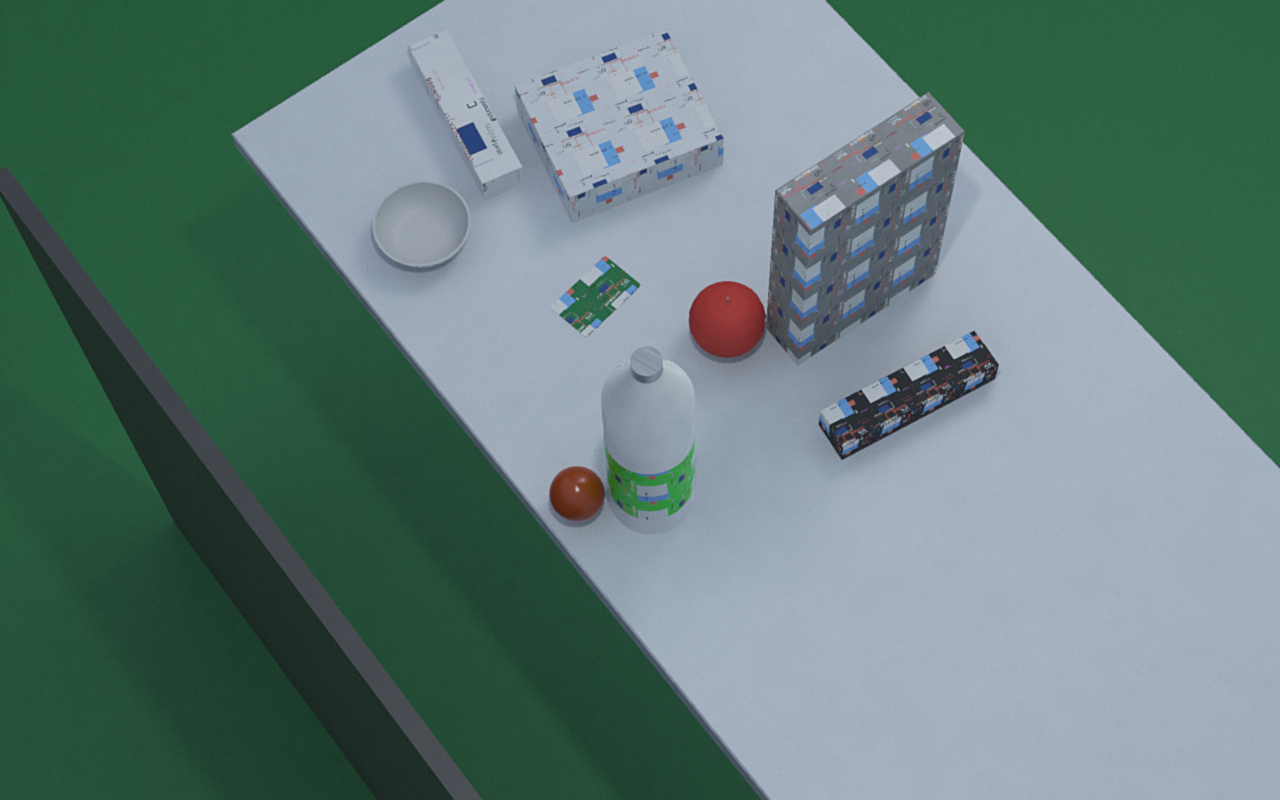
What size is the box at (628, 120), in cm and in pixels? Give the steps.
Physical size ≈ 18.8 cm
Opposite edges: (539, 155), (699, 93)
Size in pixels = sqrt((699 - 539)^2 + (155 - 93)^2) = 172 px
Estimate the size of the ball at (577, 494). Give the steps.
Physical size ≈ 5.5 cm
Opposite edges: (577, 466), (577, 521)
Size in pixels = 521 - 466 = 55 px
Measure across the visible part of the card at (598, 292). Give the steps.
Physical size ≈ 8.4 cm
Opposite edges: (568, 322), (622, 270)
Size in pixels = sqrt((622 - 568)^2 + (322 - 270)^2) = 75 px
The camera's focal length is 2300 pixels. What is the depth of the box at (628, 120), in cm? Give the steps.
Distance from the camera = focal length * physical size / size in pixels = 2300 * 18.8 / 172 = 251.4 cm
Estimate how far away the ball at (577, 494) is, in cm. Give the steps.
Distance from the camera = focal length * physical size / size in pixels = 2300 * 5.5 / 55 = 230.0 cm
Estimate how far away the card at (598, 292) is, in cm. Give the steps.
Distance from the camera = focal length * physical size / size in pixels = 2300 * 8.4 / 75 = 257.6 cm
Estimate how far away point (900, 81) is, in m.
2.567
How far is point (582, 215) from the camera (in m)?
2.492
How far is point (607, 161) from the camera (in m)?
2.465
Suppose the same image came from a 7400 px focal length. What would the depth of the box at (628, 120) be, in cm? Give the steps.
Distance from the camera = focal length * physical size / size in pixels = 7400 * 18.8 / 172 = 808.8 cm
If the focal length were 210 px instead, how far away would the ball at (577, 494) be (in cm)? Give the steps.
Distance from the camera = focal length * physical size / size in pixels = 210 * 5.5 / 55 = 21.0 cm
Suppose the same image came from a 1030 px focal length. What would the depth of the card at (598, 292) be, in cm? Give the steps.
Distance from the camera = focal length * physical size / size in pixels = 1030 * 8.4 / 75 = 115.4 cm
